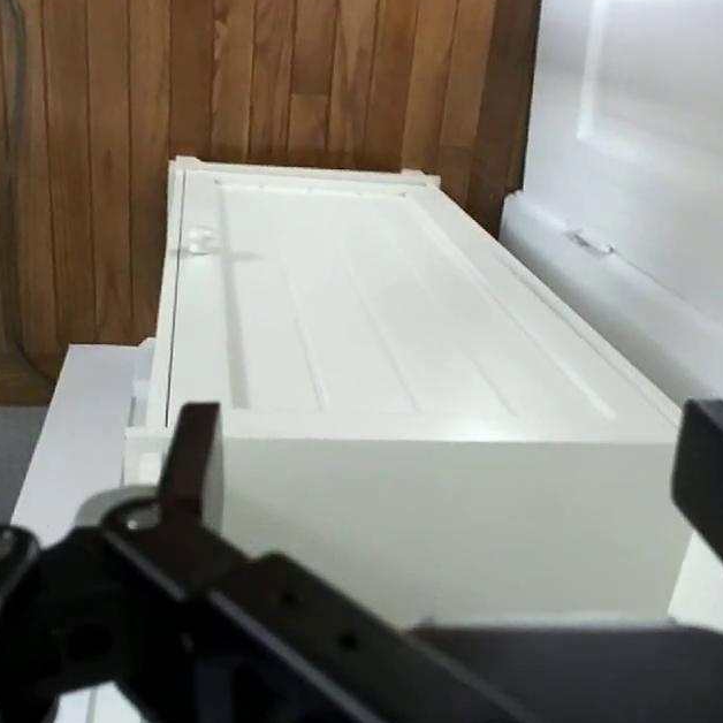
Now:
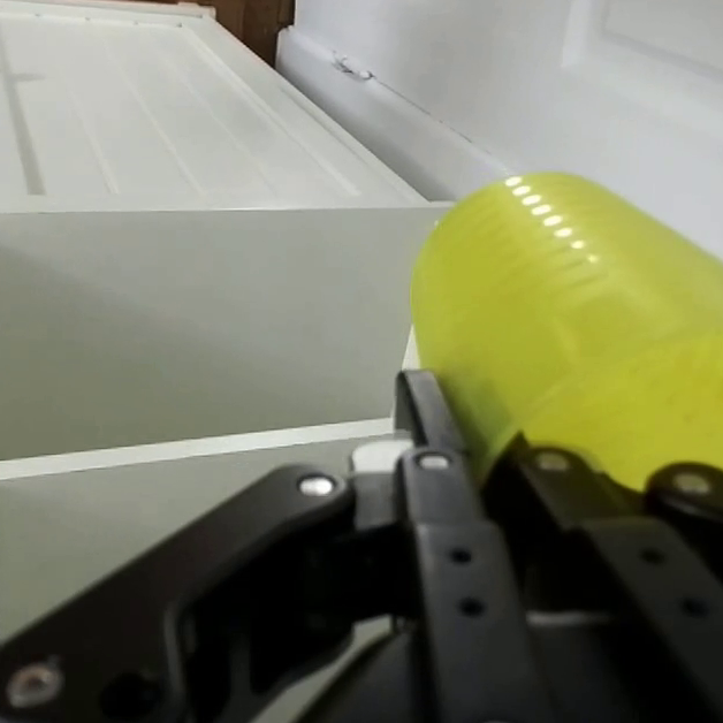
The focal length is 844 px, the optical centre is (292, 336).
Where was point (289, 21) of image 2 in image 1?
[517, 187]
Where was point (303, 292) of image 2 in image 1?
[540, 537]
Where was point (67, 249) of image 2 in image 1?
[267, 476]
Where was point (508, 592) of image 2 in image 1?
on the gripper
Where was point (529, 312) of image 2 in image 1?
out of view
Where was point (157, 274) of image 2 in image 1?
[366, 508]
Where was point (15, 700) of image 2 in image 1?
on the gripper
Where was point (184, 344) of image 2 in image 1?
[392, 588]
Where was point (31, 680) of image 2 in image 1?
on the gripper
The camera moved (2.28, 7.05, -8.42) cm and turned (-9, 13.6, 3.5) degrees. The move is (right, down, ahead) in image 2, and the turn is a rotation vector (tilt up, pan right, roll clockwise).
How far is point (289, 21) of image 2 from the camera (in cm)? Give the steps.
In image 1: (517, 187)
Lens distortion: small
Corrected for the turn = (517, 187) rotated by (9, -13.6, -3.5) degrees = (303, 45)
Parallax in y = 45 − 21 = 24 px
Pixels from centre = 45 − 336 = -291 px
Depth = (focal length × move down − pixels from centre × move ahead) / parallax = (844 × 7.05 − (-291) × (-8.42)) / 24 = (5950.2 − 2450.22) / 24 = 3499.98 / 24 = 145.8 cm
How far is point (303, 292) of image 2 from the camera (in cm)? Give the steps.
In image 1: (540, 537)
Lens distortion: small
Corrected for the turn = (540, 537) rotated by (9, -13.6, -3.5) degrees = (337, 387)
Parallax in y = 387 − 292 = 95 px
Pixels from centre = 387 − 336 = 51 px
Depth = (focal length × move down − pixels from centre × move ahead) / parallax = (844 × 7.05 − 51 × (-8.42)) / 95 = (5950.2 − (-429.42)) / 95 = 6379.62 / 95 = 67.2 cm
